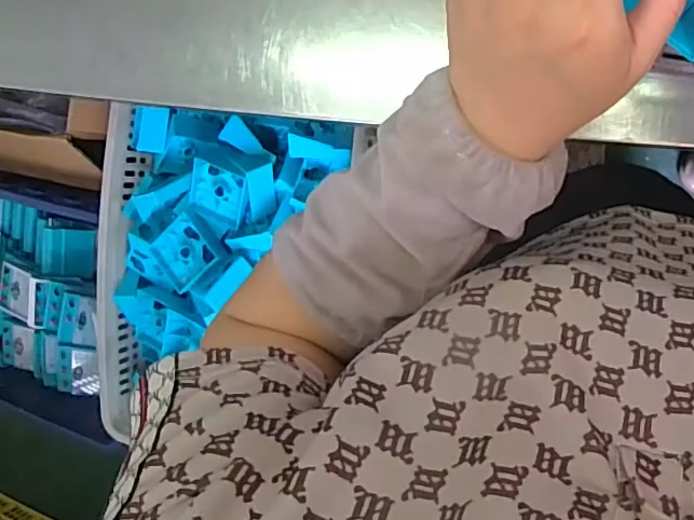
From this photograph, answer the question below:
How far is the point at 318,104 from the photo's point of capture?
0.462m

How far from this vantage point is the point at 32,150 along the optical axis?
1.199 meters

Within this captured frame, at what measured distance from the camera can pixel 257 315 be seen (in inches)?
15.08

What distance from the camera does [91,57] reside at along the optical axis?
510mm

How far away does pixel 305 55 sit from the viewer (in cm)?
45.9

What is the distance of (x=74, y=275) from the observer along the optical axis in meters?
1.276

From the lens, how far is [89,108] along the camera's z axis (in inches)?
38.23

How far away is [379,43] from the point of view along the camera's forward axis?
1.458 ft
